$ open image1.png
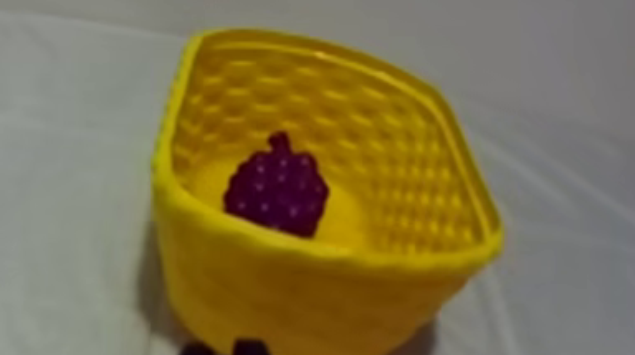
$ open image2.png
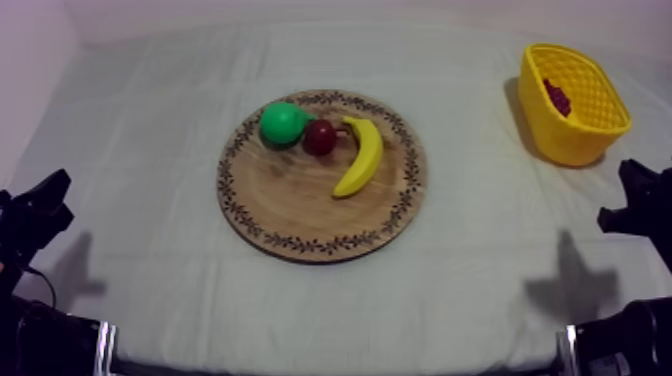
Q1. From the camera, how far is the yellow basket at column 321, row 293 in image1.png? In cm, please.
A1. It's 28.1 centimetres away.

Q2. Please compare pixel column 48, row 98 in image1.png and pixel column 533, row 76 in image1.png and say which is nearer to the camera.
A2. That's pixel column 48, row 98 in image1.png.

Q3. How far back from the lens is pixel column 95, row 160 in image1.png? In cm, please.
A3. Roughly 44.1 centimetres from the viewpoint.

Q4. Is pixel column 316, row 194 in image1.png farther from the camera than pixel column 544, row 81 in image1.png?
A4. no

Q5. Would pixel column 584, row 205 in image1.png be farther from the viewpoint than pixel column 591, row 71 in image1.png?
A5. no

